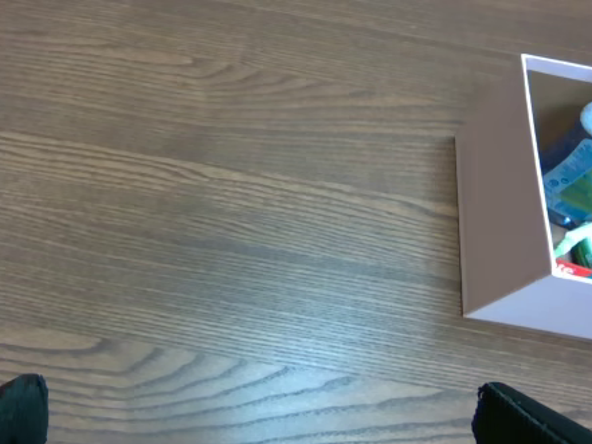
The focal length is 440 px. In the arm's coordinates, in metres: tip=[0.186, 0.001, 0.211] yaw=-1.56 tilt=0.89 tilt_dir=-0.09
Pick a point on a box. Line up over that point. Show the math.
Box: pixel (521, 293)
Spot straight below the gripper: (221, 427)
Gap right in the picture ≈ 0.192 m
Gap up in the picture ≈ 0.083 m
Picture right, in the arm's axes = (cos(yaw), sin(yaw)) = (cos(-1.56), sin(-1.56)) = (0.011, -1.000)
Picture up, in the arm's axes = (-sin(yaw), cos(yaw)) = (1.000, 0.011)
Move = gap right × picture right + gap up × picture up = 0.192 × (0.011, -1.000) + 0.083 × (1.000, 0.011) = (0.085, -0.191) m
Goal = tip + move = (0.186, 0.001) + (0.085, -0.191) = (0.271, -0.190) m
Distance to move = √(0.085² + (-0.191)²) = 0.209 m
Lined up before moving (within 0.02 m)? 0.209 ≥ 0.02, so no
